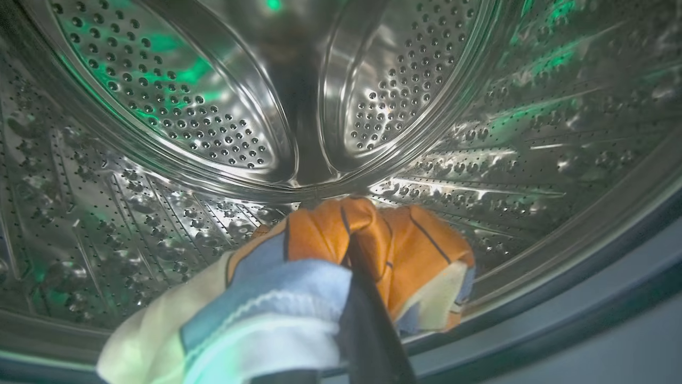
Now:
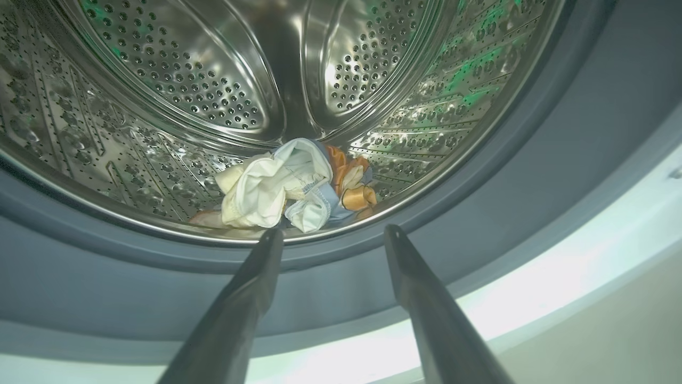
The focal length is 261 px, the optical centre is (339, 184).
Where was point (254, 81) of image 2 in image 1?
[262, 118]
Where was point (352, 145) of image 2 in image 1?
[372, 191]
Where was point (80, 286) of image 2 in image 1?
out of view
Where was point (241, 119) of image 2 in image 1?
[246, 158]
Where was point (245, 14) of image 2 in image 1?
[254, 45]
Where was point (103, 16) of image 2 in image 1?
[89, 41]
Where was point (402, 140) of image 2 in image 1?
[433, 192]
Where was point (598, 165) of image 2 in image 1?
out of view
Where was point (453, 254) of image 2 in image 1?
out of view
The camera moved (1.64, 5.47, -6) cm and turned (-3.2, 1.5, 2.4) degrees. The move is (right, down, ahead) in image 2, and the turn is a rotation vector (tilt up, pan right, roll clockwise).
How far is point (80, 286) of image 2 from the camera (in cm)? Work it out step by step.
Match in image 1: out of view, so can't triangulate
Depth ≈ 12.7 cm
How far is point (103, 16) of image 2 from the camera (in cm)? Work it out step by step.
Match in image 1: (89, 41)
Lens distortion: too large to triangulate
Depth ≈ 29.7 cm
